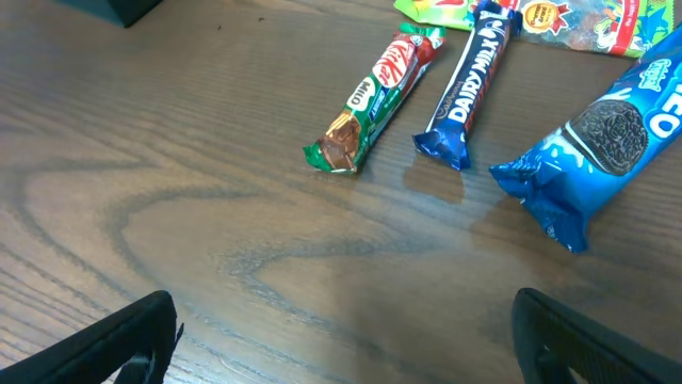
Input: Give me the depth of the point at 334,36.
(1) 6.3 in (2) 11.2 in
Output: (2) 11.2 in
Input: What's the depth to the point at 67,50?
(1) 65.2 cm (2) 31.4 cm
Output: (2) 31.4 cm
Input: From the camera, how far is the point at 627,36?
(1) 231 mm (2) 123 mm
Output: (1) 231 mm
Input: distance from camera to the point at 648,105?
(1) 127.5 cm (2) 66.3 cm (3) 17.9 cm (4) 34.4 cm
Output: (3) 17.9 cm
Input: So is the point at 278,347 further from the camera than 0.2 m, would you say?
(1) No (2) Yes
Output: (1) No
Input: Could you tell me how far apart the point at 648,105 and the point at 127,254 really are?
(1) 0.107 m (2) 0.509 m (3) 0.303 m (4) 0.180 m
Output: (3) 0.303 m
